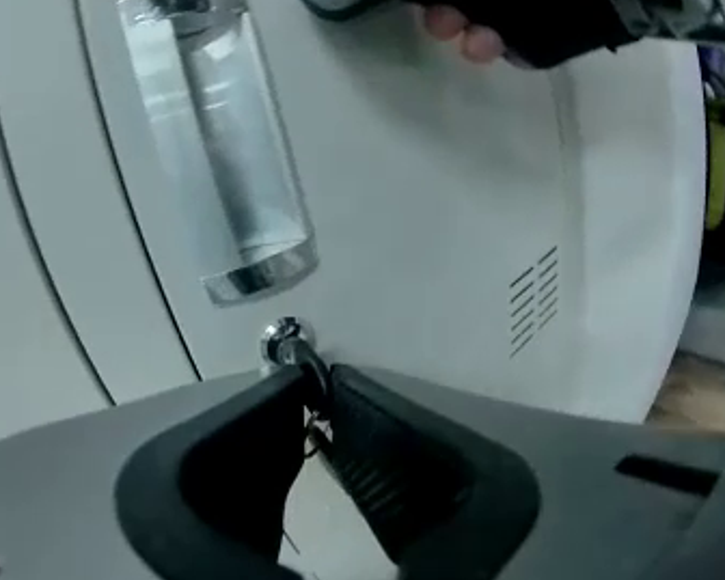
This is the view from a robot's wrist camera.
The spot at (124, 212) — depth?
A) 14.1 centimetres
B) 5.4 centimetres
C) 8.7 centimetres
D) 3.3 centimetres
C) 8.7 centimetres
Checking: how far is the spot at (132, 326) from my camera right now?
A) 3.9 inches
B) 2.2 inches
A) 3.9 inches
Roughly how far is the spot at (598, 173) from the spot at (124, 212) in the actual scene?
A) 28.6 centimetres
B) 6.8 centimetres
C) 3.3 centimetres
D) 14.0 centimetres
A) 28.6 centimetres
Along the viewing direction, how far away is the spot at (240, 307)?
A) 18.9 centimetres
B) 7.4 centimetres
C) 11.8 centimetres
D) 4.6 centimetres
C) 11.8 centimetres
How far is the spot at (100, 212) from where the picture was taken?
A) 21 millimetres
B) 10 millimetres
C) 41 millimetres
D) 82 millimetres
D) 82 millimetres
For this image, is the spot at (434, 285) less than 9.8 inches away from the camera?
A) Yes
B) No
A) Yes
